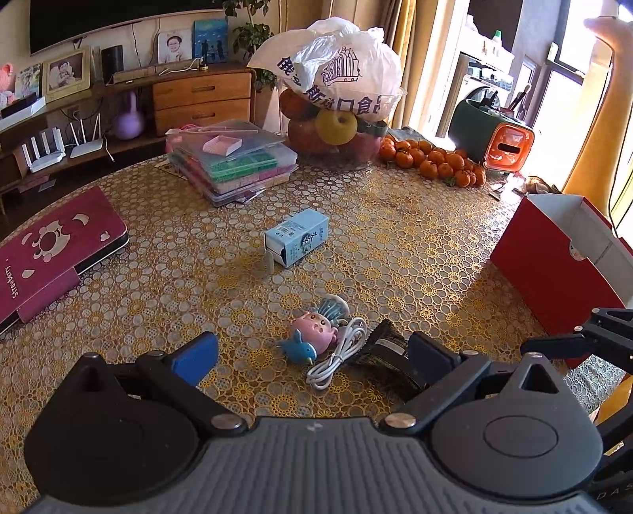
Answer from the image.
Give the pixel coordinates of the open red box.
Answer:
(554,260)
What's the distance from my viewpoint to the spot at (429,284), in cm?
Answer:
31.9
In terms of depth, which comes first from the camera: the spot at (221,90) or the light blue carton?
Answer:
light blue carton
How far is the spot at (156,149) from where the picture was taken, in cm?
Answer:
126.3
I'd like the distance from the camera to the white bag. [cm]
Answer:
38.4
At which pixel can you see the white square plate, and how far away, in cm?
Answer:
can't see any white square plate
